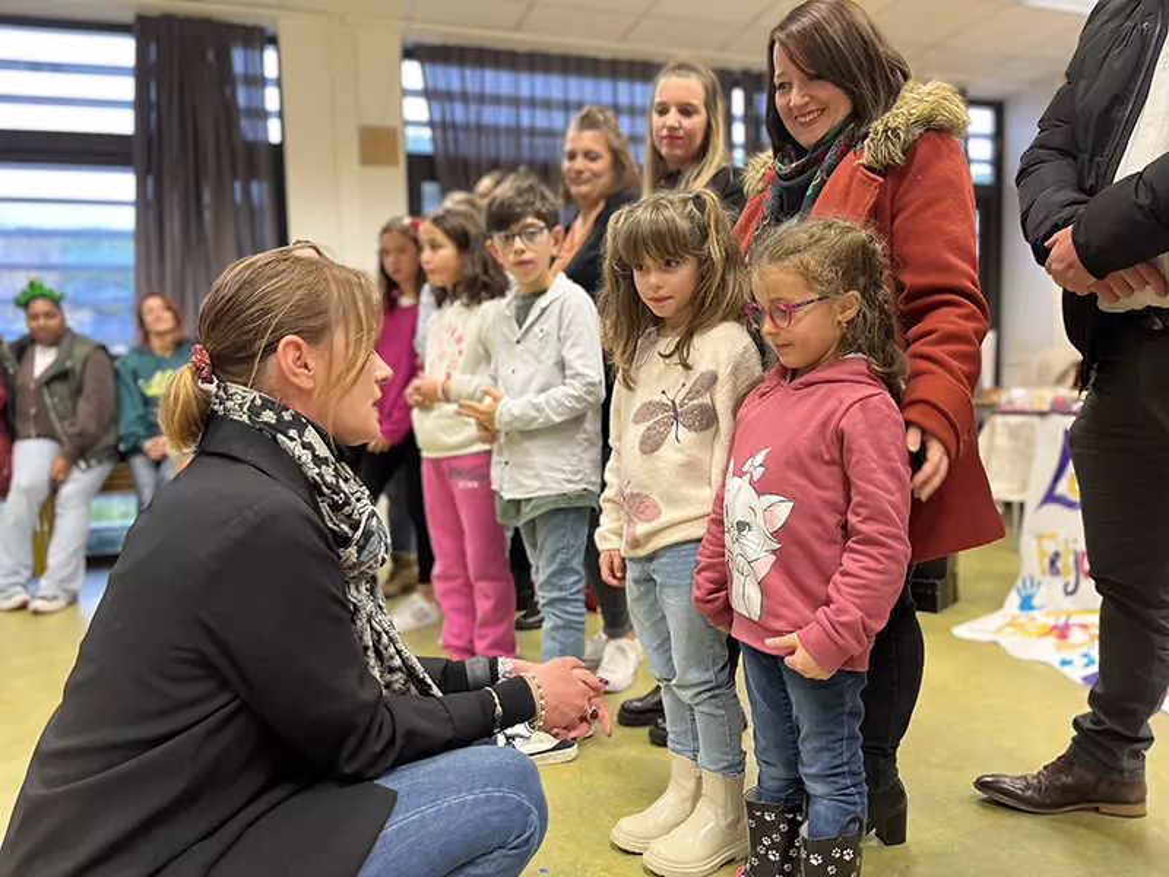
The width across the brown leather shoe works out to 0.09 m.
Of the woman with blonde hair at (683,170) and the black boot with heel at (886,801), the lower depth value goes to the black boot with heel.
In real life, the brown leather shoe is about 0.29 m long.
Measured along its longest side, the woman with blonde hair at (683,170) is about 1.37 m.
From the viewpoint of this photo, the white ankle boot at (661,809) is 2.22 m away.
